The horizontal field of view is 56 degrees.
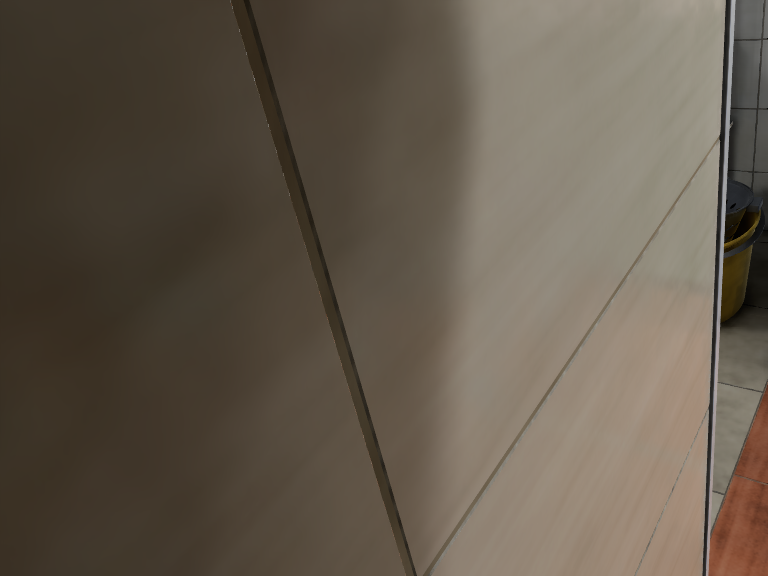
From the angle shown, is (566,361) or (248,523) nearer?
(248,523)

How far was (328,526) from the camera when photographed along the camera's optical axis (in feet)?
0.71

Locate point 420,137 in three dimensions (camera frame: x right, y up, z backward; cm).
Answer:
(1.1, 4.6, -22.2)

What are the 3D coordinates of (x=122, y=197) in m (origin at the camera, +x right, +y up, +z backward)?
(-0.052, 0.018, -0.143)

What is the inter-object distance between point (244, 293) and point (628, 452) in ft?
1.22

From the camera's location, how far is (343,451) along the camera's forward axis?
217 millimetres

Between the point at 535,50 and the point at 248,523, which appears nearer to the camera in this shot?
the point at 248,523

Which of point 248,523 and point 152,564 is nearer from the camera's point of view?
point 152,564

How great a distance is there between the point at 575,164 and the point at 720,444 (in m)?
1.51

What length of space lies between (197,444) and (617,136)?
273mm

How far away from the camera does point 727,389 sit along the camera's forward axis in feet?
5.74

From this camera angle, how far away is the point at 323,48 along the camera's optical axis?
18.2 centimetres

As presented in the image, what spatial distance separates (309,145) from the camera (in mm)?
183

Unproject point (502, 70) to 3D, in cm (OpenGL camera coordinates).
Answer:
(4.2, 7.7, -25.6)

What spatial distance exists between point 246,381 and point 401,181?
78 millimetres

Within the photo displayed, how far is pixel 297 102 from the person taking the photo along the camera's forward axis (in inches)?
6.99

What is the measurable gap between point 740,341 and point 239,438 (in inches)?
77.04

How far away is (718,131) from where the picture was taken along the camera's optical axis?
0.53 metres

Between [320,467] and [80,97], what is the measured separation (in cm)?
12.2

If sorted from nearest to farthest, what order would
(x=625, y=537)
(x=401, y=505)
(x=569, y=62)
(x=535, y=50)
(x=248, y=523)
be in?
1. (x=248, y=523)
2. (x=401, y=505)
3. (x=535, y=50)
4. (x=569, y=62)
5. (x=625, y=537)

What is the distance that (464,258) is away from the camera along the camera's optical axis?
0.843ft

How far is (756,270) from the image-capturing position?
2.12 meters

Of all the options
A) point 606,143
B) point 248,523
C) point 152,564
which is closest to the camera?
point 152,564
